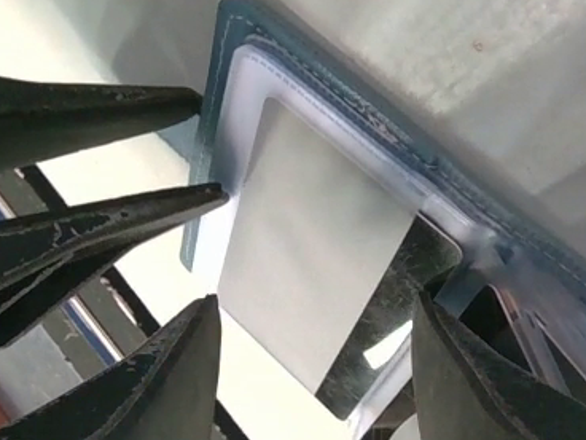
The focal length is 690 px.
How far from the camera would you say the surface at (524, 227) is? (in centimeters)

About 12.5 cm

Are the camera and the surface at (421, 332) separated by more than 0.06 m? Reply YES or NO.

YES

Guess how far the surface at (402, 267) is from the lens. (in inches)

About 5.6 in

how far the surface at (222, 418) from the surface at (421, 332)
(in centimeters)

About 17.3 cm

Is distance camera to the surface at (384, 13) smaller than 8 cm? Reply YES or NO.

NO

